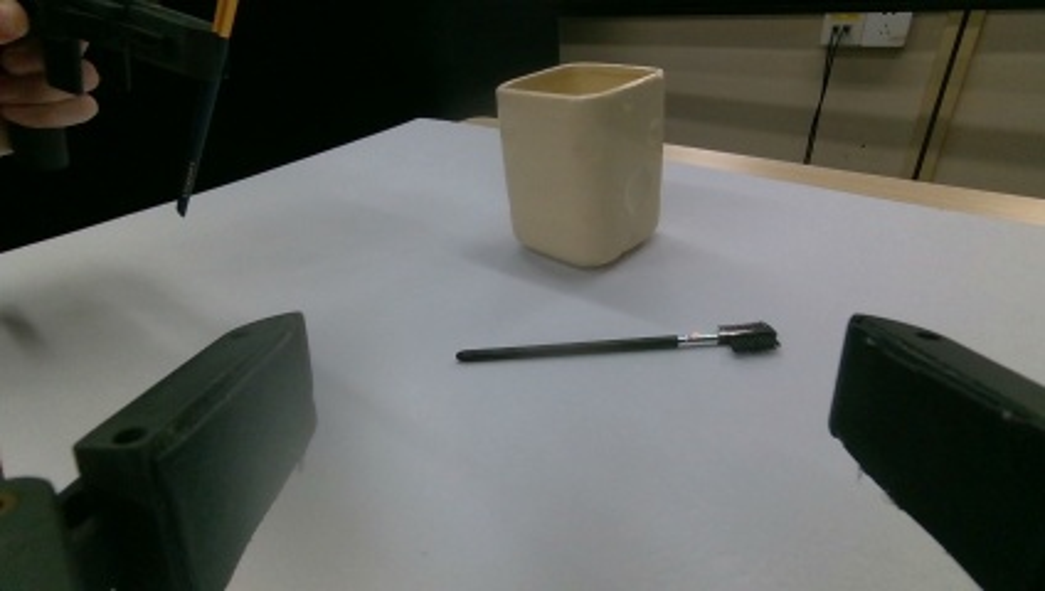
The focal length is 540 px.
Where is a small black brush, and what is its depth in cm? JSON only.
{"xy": [617, 345], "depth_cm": 27.4}
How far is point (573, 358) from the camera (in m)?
0.273
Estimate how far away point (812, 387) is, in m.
0.239
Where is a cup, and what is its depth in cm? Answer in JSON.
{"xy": [580, 161], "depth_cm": 29.8}
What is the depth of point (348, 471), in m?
0.226
